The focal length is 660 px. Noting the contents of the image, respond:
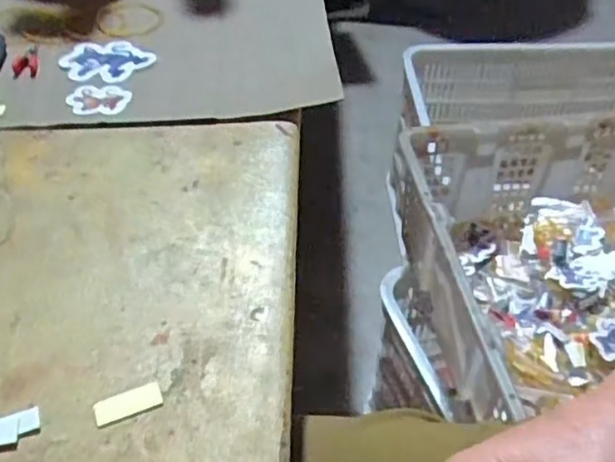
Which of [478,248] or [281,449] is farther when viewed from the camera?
[478,248]

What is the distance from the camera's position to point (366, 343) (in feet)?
3.964

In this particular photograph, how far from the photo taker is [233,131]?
0.413 meters

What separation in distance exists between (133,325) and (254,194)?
0.107 m

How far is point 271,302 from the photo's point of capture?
1.067 ft

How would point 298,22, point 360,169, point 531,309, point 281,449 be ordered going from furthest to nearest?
1. point 360,169
2. point 531,309
3. point 298,22
4. point 281,449

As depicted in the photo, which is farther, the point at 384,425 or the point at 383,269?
the point at 383,269

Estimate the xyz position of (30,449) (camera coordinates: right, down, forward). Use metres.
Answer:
(-0.114, 0.089, 0.269)

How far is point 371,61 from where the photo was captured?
1622mm

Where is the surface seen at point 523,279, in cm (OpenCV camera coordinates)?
(27.9, 6.3, 85.0)

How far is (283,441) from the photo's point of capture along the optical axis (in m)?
0.273

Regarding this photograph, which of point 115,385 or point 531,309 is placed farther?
point 531,309

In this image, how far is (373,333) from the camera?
3.965ft

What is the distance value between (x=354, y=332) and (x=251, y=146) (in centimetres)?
84.5

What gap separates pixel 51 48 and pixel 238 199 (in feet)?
0.647

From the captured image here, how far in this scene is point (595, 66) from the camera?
1305 mm

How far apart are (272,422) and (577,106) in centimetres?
130.3

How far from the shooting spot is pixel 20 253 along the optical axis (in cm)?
34.5

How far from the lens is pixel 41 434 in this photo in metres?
0.273

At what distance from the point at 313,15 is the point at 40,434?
0.350 metres

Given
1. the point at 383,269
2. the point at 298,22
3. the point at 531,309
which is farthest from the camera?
the point at 383,269

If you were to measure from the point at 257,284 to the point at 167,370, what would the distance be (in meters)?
0.062

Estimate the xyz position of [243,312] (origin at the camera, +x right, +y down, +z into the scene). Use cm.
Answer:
(-3.1, 4.0, 32.2)
